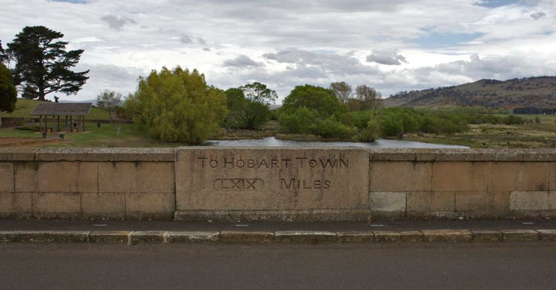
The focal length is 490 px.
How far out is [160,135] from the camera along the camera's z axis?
6625 cm

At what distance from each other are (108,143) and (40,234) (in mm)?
52666

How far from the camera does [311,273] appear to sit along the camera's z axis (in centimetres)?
541

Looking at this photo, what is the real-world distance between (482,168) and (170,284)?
5207 mm

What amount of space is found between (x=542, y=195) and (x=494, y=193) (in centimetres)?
80

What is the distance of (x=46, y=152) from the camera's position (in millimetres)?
7477

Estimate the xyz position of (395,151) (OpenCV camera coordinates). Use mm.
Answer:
(1836, 104, 7719)

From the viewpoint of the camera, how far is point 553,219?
7703mm

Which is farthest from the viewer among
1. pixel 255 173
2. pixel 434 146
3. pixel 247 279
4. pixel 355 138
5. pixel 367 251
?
pixel 355 138

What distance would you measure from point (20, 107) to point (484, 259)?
81452 mm

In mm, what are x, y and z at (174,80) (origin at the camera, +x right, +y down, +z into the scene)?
(-14883, -9311, 70875)

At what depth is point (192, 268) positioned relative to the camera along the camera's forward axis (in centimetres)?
552

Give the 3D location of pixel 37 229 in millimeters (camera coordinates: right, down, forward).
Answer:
(-3287, 1151, 6746)

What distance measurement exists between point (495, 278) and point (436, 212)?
2.42 m

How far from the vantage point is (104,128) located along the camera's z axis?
238 ft

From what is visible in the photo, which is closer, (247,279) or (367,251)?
(247,279)

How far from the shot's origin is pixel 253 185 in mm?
7484

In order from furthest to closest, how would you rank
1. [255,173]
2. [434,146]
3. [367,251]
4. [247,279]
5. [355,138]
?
[355,138] > [434,146] > [255,173] > [367,251] > [247,279]

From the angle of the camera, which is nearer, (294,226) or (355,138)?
(294,226)

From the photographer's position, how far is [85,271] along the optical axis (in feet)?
17.7

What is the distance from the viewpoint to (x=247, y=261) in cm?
579

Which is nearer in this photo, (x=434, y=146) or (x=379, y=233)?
(x=379, y=233)

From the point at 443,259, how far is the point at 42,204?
5.78 metres
